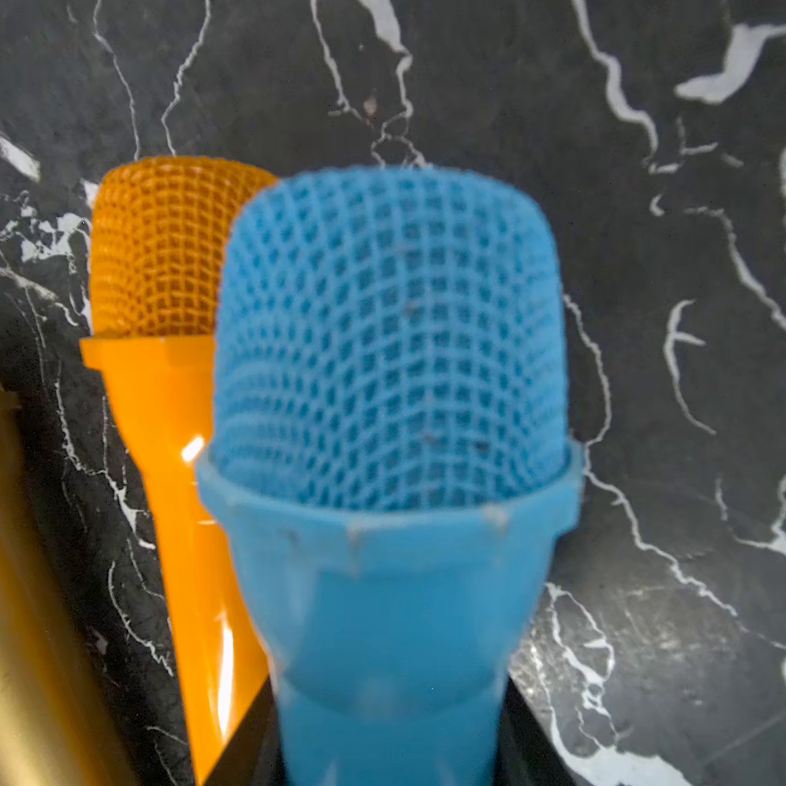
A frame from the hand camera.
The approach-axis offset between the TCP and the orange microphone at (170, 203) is 3.5 centimetres.
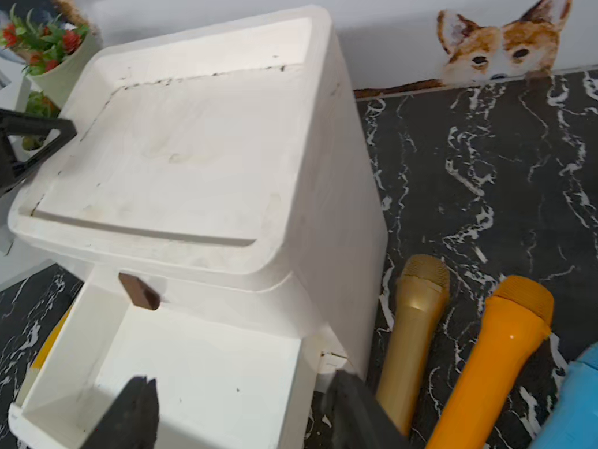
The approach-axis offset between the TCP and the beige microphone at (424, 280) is 23.1 centimetres.
